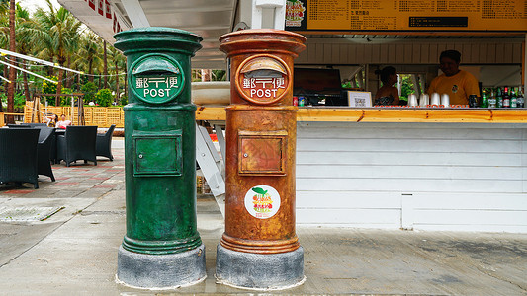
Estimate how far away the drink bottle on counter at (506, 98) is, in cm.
524.2
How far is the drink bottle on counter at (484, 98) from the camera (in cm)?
576.6
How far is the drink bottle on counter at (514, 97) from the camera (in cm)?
520.3
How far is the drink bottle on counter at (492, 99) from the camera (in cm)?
522.5
